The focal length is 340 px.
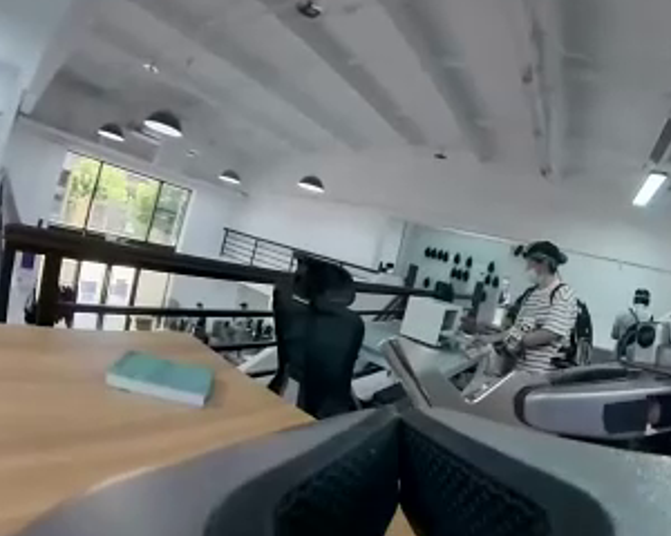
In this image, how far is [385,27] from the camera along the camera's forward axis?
312.4 cm

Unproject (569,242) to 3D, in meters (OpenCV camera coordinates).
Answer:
(3.679, -0.376, 4.562)

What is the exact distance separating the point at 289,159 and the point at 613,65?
5891 mm

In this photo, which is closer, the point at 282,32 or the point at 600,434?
the point at 600,434

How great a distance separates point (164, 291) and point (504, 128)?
753.4cm

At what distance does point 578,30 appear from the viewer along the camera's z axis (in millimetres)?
2031

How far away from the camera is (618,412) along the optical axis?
0.477 ft

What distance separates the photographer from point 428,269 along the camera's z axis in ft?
19.040

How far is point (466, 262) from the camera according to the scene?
551.4cm

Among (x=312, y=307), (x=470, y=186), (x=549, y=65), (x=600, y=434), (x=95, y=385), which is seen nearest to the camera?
(x=600, y=434)

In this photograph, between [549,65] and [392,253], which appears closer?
[549,65]

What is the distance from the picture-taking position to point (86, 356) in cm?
81.6

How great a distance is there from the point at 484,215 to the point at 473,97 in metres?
2.082

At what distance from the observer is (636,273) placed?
12.937 ft

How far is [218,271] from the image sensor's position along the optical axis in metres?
1.488

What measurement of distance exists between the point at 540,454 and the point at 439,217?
19.290 ft

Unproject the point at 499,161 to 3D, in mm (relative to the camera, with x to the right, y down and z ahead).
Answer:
(2794, -1830, 5179)

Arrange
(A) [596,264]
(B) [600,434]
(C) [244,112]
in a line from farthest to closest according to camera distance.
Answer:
(C) [244,112] > (A) [596,264] > (B) [600,434]

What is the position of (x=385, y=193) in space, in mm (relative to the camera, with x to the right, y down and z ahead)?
(906, -1377, 6030)

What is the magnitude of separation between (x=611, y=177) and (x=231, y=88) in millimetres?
6470

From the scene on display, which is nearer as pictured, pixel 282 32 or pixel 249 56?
pixel 282 32

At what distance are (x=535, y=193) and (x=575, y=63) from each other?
9.045 ft

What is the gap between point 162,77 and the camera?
4.894 meters
